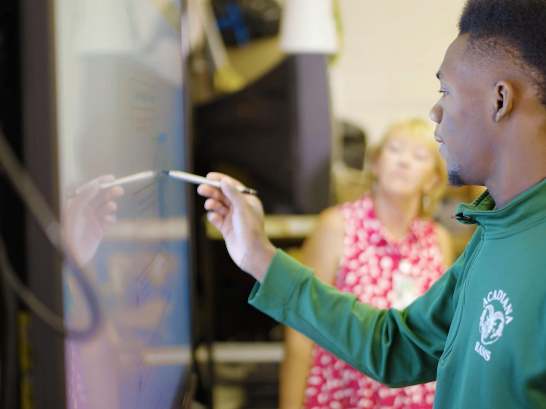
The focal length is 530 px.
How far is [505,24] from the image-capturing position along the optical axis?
0.60m

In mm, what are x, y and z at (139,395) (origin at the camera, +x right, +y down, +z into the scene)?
(-157, 224, 631)

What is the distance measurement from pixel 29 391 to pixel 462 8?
676 millimetres

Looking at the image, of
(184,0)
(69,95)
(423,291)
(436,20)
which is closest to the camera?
(69,95)

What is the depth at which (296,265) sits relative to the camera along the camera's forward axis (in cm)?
84

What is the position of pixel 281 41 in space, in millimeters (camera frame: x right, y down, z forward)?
(27, -513, 1658)

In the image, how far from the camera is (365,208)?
5.02 feet

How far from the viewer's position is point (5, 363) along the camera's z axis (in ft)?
1.07

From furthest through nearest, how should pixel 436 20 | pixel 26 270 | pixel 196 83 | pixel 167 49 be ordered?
1. pixel 436 20
2. pixel 196 83
3. pixel 167 49
4. pixel 26 270

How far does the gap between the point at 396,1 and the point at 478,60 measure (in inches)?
84.4

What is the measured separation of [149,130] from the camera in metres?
0.74

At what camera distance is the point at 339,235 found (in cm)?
148

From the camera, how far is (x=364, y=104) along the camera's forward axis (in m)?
2.65

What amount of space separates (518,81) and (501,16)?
83 millimetres

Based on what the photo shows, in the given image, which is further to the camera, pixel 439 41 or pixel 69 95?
pixel 439 41

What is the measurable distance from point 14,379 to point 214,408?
4.96 ft

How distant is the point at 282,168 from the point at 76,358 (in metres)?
1.19

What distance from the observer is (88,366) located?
43 centimetres

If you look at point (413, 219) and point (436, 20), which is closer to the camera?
point (413, 219)

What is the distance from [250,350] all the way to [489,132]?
127 cm

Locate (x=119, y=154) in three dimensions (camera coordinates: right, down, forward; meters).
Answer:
(-0.16, -0.05, 0.56)

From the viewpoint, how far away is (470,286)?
0.64 m
